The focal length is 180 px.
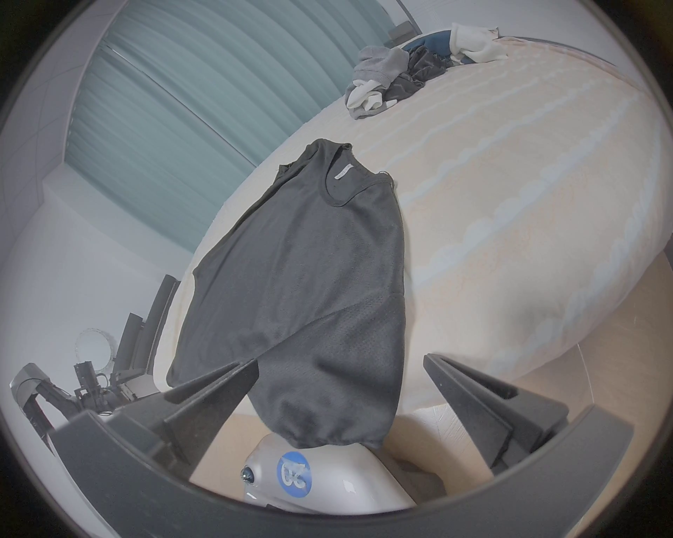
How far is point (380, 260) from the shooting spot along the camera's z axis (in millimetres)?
134

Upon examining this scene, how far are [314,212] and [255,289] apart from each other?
0.13 m

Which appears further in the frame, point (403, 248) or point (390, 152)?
point (390, 152)

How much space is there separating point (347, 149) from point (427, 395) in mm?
344

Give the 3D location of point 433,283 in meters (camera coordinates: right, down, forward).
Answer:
(0.063, 0.009, 0.108)

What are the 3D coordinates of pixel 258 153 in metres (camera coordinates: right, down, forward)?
(-0.685, -1.024, 1.381)

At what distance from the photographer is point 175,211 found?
5.379ft

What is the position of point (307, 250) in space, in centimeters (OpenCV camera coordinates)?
(-3.2, -2.0, 20.2)

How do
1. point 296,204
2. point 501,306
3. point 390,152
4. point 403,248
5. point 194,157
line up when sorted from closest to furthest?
point 501,306
point 403,248
point 390,152
point 296,204
point 194,157

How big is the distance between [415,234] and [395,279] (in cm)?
4.3

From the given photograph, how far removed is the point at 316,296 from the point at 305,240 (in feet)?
0.28

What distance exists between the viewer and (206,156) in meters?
1.29

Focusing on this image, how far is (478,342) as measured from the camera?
7.9cm

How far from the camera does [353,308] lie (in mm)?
127

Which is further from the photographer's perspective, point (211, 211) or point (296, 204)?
point (211, 211)

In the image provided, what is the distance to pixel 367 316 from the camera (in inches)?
4.58

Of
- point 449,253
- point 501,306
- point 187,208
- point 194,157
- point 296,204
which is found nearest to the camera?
point 501,306

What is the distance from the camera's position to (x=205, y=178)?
4.774 feet

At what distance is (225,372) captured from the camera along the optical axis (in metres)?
0.07

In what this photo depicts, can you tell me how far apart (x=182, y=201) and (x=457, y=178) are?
2.40 metres

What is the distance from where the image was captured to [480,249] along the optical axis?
3.79 inches

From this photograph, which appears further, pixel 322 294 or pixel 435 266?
pixel 322 294

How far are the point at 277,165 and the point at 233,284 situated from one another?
56.9cm
